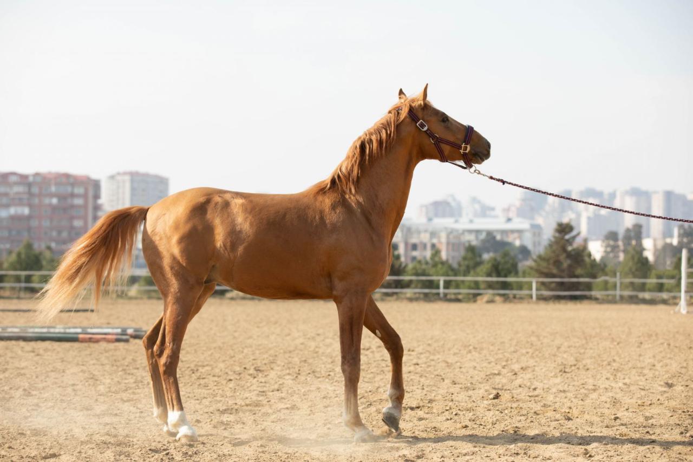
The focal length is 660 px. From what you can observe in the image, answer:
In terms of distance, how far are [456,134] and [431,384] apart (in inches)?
125

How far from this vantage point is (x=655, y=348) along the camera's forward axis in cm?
1028

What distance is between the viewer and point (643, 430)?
517 cm

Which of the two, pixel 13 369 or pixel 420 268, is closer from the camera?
pixel 13 369

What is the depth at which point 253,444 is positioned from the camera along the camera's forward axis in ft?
15.7

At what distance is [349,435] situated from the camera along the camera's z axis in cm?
514

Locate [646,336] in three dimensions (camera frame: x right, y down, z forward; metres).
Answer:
(5.50, 1.93, 12.18)

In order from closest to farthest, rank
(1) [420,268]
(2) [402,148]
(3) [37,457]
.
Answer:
(3) [37,457] → (2) [402,148] → (1) [420,268]

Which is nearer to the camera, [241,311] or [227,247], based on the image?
[227,247]

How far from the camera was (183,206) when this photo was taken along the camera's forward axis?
514 cm

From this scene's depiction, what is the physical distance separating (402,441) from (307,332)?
334 inches

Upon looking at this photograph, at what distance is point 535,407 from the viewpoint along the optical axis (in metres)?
6.09

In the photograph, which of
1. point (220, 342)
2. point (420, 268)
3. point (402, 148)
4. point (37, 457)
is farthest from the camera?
point (420, 268)

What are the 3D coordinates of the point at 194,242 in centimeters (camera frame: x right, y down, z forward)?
(-115, 9, 502)

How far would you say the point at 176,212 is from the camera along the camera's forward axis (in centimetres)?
513

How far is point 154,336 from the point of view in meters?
5.50

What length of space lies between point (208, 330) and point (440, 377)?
712 centimetres

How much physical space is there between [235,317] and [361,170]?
12700 mm

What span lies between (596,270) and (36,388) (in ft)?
87.7

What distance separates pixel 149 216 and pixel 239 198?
0.75 meters

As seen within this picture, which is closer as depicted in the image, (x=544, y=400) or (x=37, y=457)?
(x=37, y=457)

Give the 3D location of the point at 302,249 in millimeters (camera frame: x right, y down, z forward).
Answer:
(-328, 142, 4992)

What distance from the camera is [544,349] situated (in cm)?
1035
